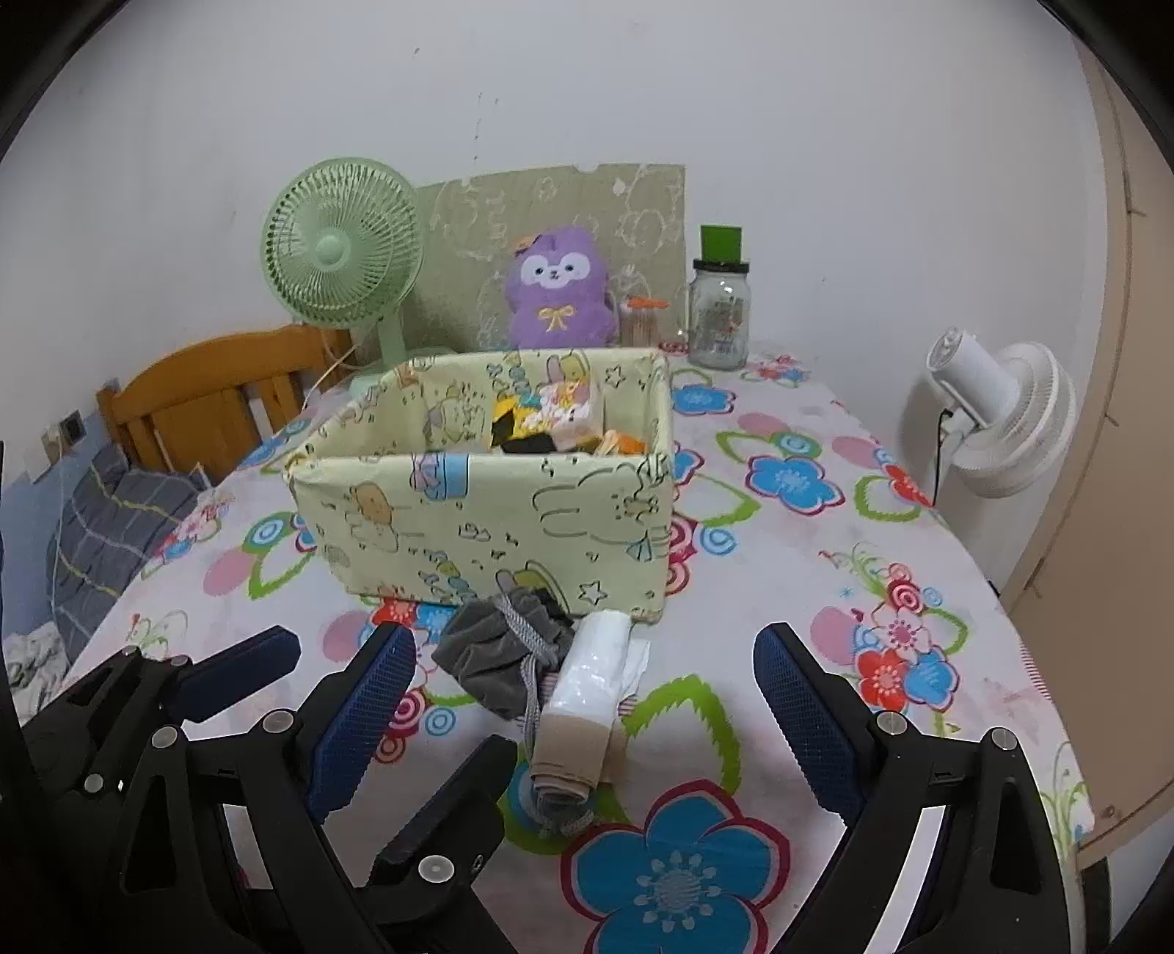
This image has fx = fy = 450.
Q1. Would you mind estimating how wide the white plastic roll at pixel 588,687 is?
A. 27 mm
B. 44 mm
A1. A

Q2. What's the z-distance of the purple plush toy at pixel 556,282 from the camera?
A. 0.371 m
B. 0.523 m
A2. B

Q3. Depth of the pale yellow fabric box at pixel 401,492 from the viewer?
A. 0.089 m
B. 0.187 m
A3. B

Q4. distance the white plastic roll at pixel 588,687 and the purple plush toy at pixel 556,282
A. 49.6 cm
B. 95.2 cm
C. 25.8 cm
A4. A

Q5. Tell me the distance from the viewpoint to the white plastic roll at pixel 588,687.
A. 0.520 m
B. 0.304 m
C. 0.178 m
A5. C

